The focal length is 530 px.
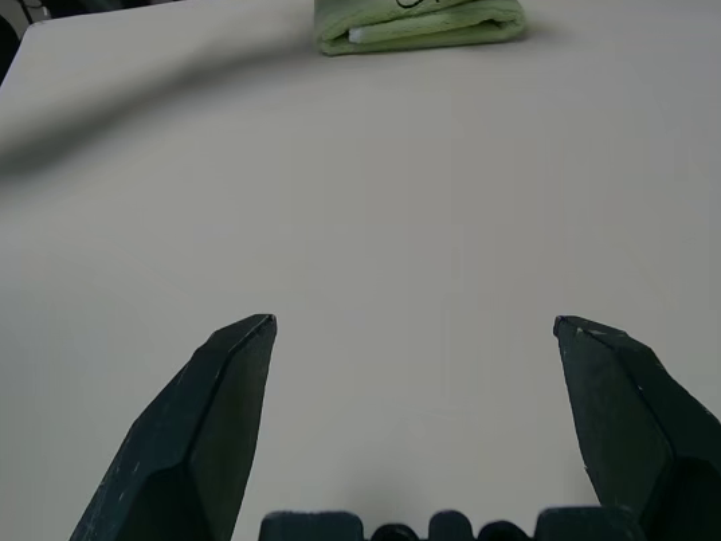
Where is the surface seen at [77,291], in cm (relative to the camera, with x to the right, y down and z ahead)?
(-13.3, 1.0, 24.7)

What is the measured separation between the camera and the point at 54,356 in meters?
0.22

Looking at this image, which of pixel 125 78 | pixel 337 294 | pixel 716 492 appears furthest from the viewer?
pixel 125 78

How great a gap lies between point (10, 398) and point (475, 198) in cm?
23.2

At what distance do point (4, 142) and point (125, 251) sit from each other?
0.18 metres

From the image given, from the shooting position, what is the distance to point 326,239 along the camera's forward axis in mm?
265

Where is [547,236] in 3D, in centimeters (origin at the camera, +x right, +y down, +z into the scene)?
(9.0, -1.6, 25.5)

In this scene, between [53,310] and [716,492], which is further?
[53,310]

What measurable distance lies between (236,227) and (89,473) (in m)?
0.14

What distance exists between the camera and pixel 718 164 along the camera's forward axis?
297mm

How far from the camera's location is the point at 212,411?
0.09m

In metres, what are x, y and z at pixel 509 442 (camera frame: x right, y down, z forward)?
(0.050, 0.057, 0.174)

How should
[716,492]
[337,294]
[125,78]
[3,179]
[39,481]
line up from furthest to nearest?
1. [125,78]
2. [3,179]
3. [337,294]
4. [39,481]
5. [716,492]

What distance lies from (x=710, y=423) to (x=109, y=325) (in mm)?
222

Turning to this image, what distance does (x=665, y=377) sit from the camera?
0.299ft

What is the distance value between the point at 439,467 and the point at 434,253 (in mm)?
107

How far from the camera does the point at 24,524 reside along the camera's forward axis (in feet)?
0.54

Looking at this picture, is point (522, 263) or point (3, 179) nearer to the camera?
point (522, 263)

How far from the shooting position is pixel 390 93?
0.39 m

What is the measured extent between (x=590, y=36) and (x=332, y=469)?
43.6 centimetres

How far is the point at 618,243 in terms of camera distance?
0.25 m

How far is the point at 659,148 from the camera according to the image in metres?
0.31

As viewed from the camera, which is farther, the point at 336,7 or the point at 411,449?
the point at 336,7
